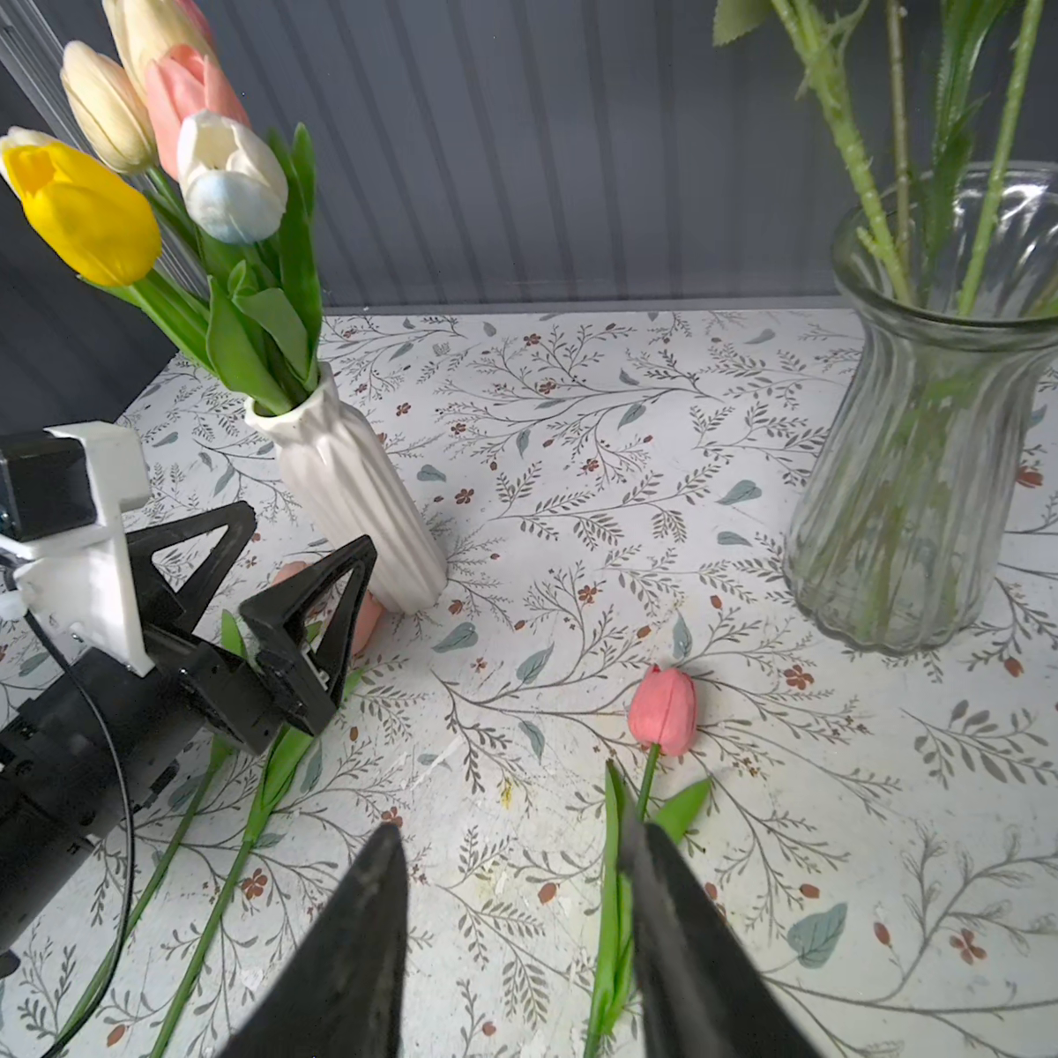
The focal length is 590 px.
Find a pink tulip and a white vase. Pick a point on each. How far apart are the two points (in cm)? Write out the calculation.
Pink tulip: pixel (189, 85), depth ≈ 19.8 cm
White vase: pixel (341, 479), depth ≈ 34.0 cm
Gap across the image ≈ 11.4 cm
Depth gap = 34.0 - 19.8 = 14.2 cm
Distance = √(gap across the image² + depth gap²) = √(11.4² + 14.2²) = 18.2 cm
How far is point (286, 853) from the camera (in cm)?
36.1
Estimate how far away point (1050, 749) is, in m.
0.292
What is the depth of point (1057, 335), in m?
0.176
